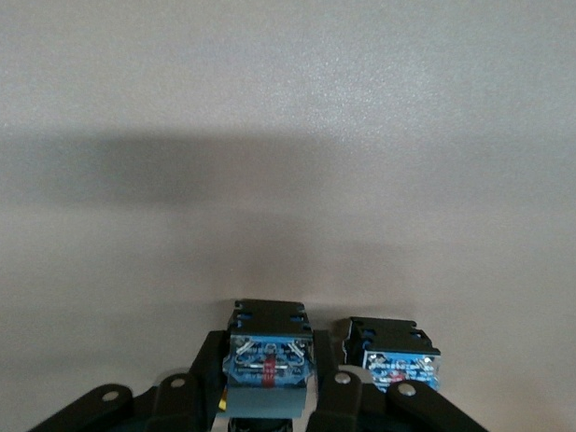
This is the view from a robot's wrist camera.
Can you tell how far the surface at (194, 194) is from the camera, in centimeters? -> 15.2 cm.
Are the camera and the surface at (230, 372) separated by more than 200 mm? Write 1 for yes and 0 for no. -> 0
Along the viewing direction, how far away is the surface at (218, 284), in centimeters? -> 16.2 cm from the camera.
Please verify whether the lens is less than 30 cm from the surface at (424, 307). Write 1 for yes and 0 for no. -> 1
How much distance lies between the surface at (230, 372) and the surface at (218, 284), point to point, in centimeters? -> Best guess: 3.9 cm.
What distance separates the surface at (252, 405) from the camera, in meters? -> Approximately 0.143 m.
